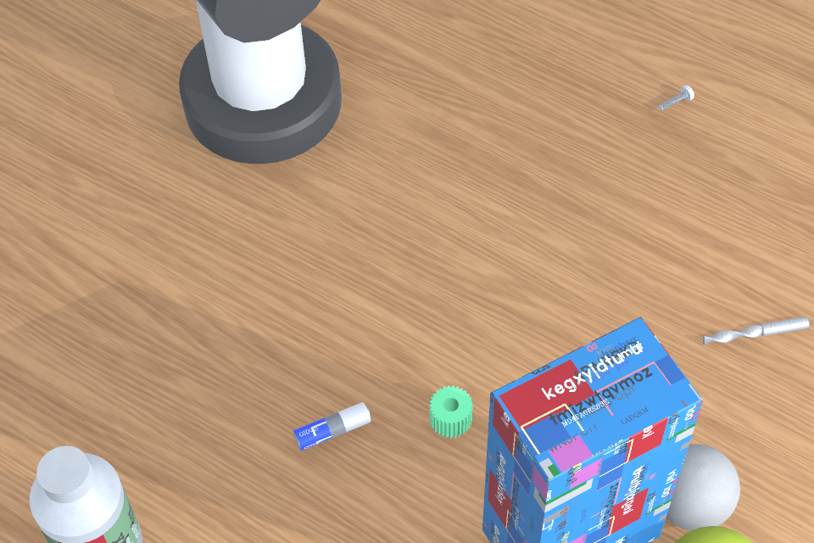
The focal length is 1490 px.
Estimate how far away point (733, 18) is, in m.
1.173
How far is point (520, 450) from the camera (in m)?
0.785
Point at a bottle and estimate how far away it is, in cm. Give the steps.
Pixel: (81, 500)
Opposite edges: (30, 494), (125, 494)
Apparent size = 125 - 30 = 95 px
Real size ≈ 5.5 cm
Depth = focal length × real size / apparent size = 1490 × 5.5 / 95 = 86.3 cm
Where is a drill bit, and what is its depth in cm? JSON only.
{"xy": [760, 330], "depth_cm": 101.4}
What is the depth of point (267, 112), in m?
1.086
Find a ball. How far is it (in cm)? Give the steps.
Pixel: (704, 489)
Opposite edges: (695, 529), (720, 452)
Apparent size = √((720 - 695)² + (529 - 452)²) = 81 px
Real size ≈ 4.9 cm
Depth = focal length × real size / apparent size = 1490 × 4.9 / 81 = 90.1 cm
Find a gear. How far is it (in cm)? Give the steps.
Pixel: (450, 411)
Opposite edges: (450, 387), (450, 437)
Apparent size = 437 - 387 = 50 px
Real size ≈ 3.2 cm
Depth = focal length × real size / apparent size = 1490 × 3.2 / 50 = 95.4 cm
